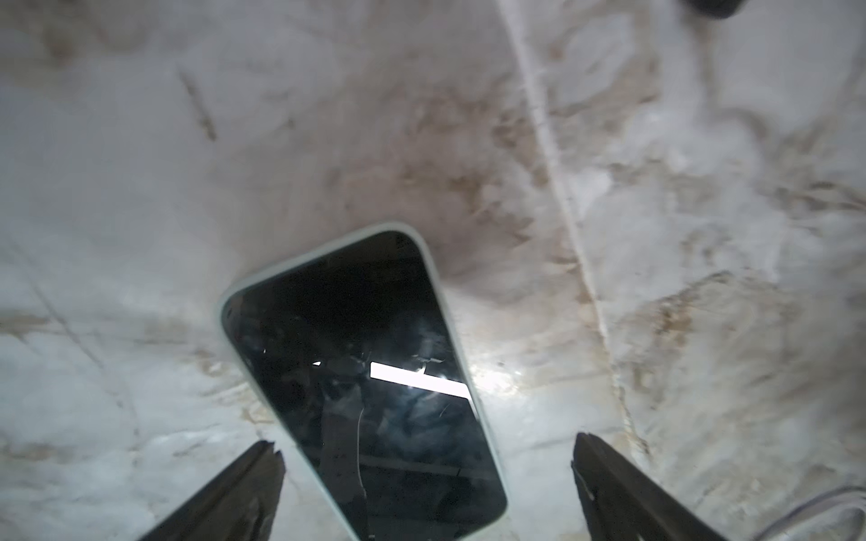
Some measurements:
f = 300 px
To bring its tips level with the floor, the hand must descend 37 mm.
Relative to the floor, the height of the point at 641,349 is 0 mm.
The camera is 110 mm above the floor.
